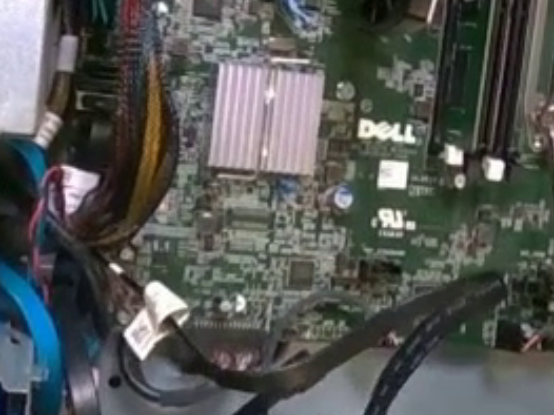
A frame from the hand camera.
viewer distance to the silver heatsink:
329 millimetres
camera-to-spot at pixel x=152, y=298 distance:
249 millimetres
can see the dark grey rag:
No
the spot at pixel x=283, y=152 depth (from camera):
333 millimetres
